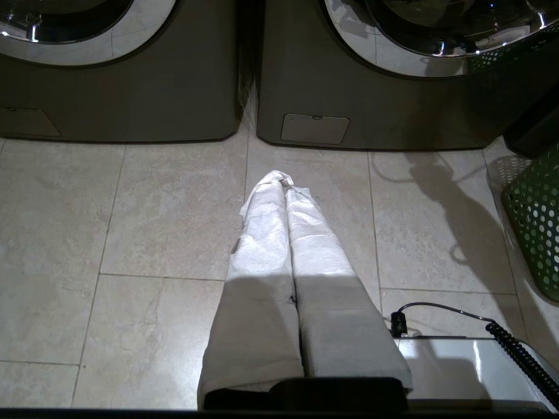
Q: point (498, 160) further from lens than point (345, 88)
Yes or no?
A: Yes
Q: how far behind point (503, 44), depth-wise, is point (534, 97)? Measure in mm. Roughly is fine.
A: 183mm more distance.
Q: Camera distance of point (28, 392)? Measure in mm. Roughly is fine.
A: About 774mm from the camera.
